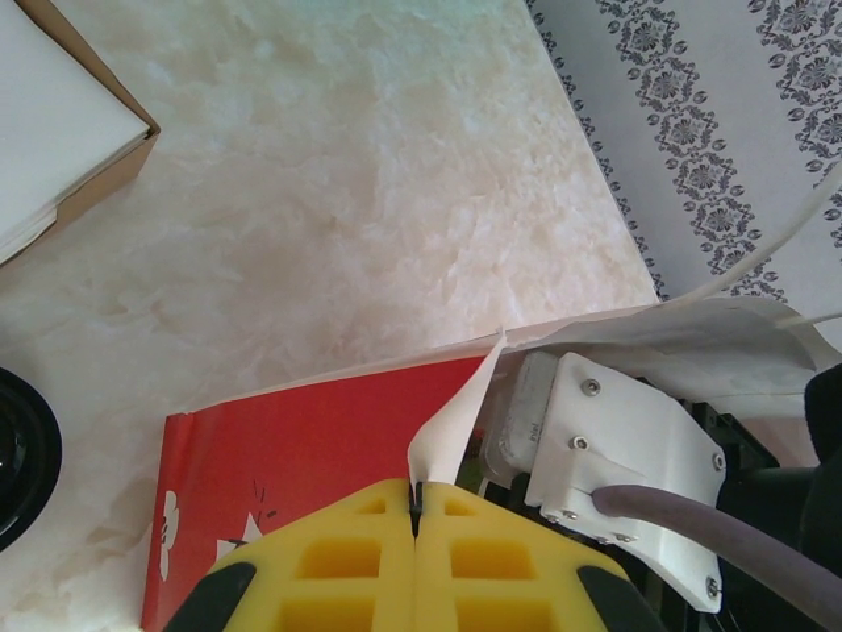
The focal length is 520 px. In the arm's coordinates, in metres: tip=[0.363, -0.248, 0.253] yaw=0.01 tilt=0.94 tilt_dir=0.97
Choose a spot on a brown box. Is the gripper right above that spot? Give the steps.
Brown box: at (66, 132)
Going straight down, the gripper lands at: (137, 474)
Offset right in the picture ≈ -0.061 m
Offset up in the picture ≈ 0.153 m
Picture right, in the arm's axes = (cos(yaw), sin(yaw)) = (cos(0.01), sin(0.01)) = (1.000, 0.010)
Picture up, in the arm's axes = (-sin(yaw), cos(yaw)) = (-0.010, 1.000)
Move = offset right * picture right + offset up * picture up = -0.061 * (1.000, 0.010) + 0.153 * (-0.010, 1.000) = (-0.063, 0.152) m
New position = tip + move = (0.363, -0.248) + (-0.063, 0.152) = (0.300, -0.096) m
Distance to move = sqrt((-0.063)^2 + 0.152^2) = 0.165 m
Lined up (within 0.02 m)? 0.165 >= 0.02, so no
